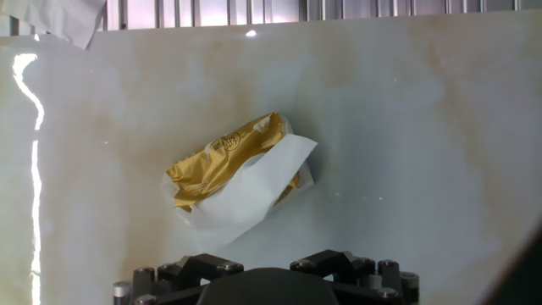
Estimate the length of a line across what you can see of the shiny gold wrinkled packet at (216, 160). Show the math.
Real size ≈ 13.2 cm
Edge pixels: (178, 189), (278, 115)
Apparent size = √((278 - 178)² + (189 - 115)²) = 124 px
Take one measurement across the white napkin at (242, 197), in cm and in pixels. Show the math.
Real size ≈ 12.6 cm
Edge pixels: (193, 231), (309, 153)
Apparent size = √((309 - 193)² + (231 - 153)²) = 140 px
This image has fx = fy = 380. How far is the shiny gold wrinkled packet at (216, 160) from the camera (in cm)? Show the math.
Distance from the camera = focal length × real size / apparent size = 380 × 13.2 / 124 = 40.5 cm
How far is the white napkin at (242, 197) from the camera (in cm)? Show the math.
Distance from the camera = focal length × real size / apparent size = 380 × 12.6 / 140 = 34.2 cm
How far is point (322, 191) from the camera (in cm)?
42.9
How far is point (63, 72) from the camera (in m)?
0.422
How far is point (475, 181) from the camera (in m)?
0.433
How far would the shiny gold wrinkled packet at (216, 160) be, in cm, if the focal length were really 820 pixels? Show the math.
Distance from the camera = focal length × real size / apparent size = 820 × 13.2 / 124 = 87.3 cm
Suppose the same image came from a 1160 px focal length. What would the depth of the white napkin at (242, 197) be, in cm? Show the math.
Distance from the camera = focal length × real size / apparent size = 1160 × 12.6 / 140 = 104.4 cm
